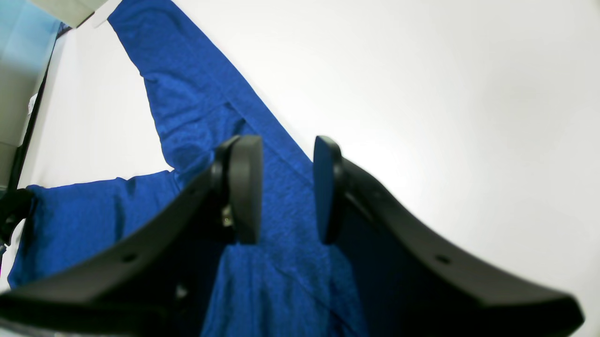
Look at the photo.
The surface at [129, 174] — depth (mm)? 356
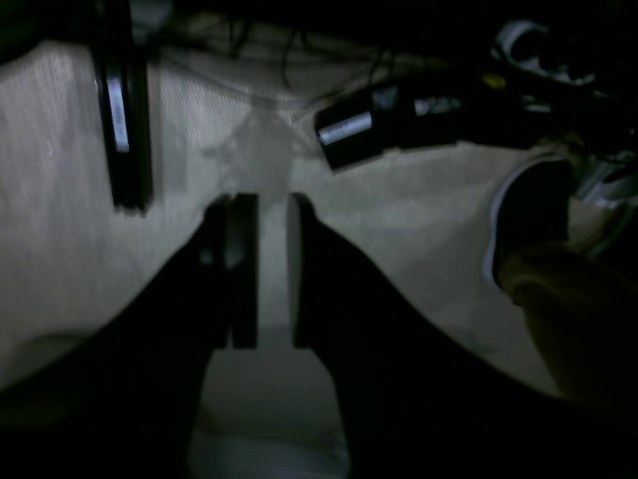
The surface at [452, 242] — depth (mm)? 627
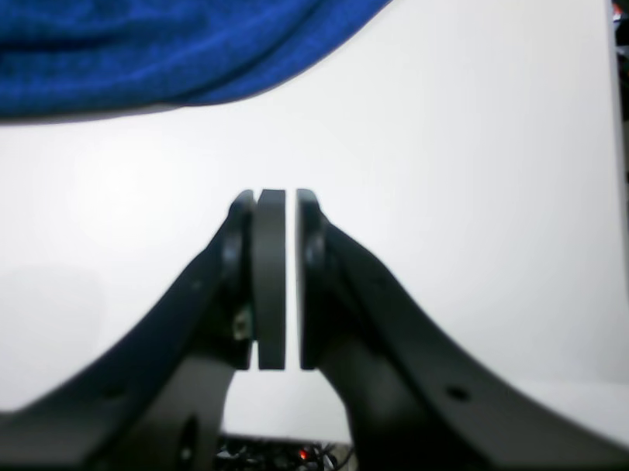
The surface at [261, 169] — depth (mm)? 211
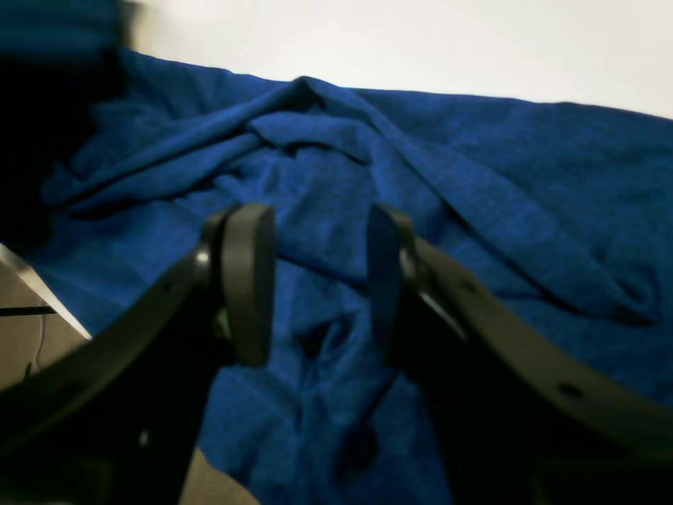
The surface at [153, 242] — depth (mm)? 232
